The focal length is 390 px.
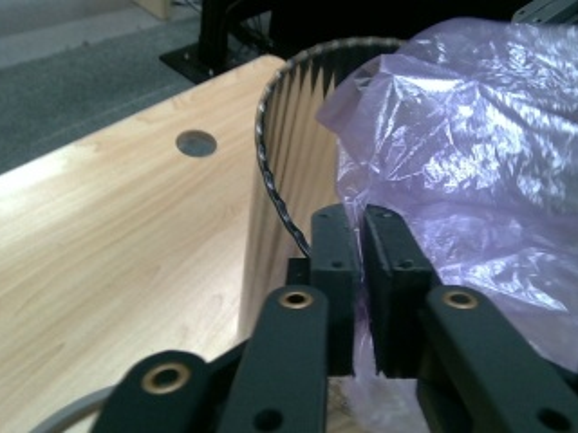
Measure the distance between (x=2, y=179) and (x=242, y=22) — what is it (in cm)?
154.0

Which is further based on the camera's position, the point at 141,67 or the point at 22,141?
the point at 141,67

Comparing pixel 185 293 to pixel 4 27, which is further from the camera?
pixel 4 27

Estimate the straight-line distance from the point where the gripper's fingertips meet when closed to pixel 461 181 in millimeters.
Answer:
45

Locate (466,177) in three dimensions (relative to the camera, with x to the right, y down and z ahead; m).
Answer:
(0.060, -0.013, 0.127)

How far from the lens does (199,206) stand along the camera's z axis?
440mm

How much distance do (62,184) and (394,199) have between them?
40.5cm

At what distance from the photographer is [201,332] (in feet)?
1.17

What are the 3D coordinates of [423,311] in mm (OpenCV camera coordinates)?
(25, 17, 70)

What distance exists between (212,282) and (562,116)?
1.059 feet

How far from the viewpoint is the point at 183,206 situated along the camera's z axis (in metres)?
0.44

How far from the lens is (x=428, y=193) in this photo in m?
0.12

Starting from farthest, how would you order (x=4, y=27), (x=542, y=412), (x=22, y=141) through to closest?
(x=4, y=27)
(x=22, y=141)
(x=542, y=412)

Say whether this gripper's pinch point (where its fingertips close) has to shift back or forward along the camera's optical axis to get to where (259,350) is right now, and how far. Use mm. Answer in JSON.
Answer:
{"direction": "back", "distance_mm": 53}

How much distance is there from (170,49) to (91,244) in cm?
158.5

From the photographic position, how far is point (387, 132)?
5.07 inches

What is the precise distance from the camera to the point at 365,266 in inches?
3.56

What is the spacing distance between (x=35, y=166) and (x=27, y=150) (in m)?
0.99

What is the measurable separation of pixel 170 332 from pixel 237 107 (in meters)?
0.33

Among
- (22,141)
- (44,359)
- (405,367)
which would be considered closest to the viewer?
(405,367)

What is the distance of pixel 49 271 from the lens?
364mm

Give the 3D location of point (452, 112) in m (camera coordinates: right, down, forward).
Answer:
(0.059, -0.037, 0.136)

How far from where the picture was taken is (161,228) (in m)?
0.41

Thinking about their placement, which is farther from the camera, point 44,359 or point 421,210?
point 44,359

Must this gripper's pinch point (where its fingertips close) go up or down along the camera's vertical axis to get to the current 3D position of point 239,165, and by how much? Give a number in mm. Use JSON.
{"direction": "up", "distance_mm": 71}

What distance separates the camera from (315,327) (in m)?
0.06

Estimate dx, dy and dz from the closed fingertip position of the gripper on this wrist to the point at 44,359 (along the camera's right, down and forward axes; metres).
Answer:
(-0.209, 0.105, 0.207)
